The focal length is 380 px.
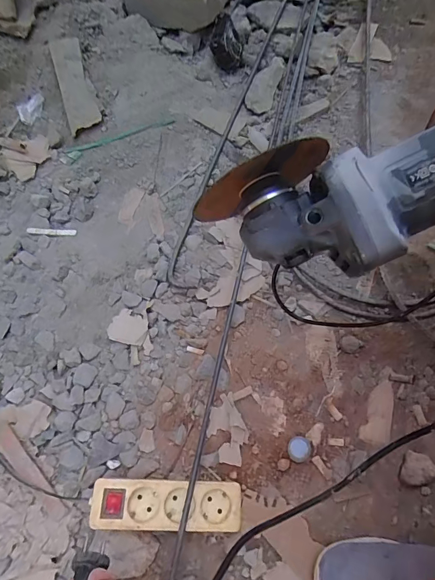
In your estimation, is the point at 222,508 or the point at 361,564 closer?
the point at 361,564

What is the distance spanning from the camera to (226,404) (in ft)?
1.807

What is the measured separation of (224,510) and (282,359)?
21.8 cm

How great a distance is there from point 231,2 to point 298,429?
3.325 feet

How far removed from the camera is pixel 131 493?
1.528 feet

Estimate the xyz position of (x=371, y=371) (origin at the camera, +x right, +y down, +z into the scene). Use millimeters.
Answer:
(227, 120, 556)

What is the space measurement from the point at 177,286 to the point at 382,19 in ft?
2.907

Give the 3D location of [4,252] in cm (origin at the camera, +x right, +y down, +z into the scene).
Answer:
(-36.1, -6.3, 64.1)

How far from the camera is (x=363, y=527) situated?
478mm

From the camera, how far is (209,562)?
0.484 metres

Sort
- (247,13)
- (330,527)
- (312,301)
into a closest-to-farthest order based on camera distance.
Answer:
1. (330,527)
2. (312,301)
3. (247,13)

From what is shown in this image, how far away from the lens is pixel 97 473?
52.2 centimetres

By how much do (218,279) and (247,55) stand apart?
0.585m

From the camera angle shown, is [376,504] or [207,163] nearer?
[376,504]

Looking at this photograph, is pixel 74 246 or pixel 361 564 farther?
pixel 74 246

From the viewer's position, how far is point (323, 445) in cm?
52.0

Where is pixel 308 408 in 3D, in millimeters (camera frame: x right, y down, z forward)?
(131, 171, 542)

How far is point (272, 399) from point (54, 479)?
0.324 metres

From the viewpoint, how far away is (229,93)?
0.813 metres

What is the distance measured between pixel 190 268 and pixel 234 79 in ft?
1.590

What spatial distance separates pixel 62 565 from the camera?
483 millimetres

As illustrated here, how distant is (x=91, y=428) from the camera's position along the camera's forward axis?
0.545m

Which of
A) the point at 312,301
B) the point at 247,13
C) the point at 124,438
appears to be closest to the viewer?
the point at 124,438
